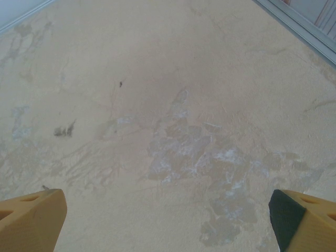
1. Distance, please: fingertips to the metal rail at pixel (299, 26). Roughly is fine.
0.30m
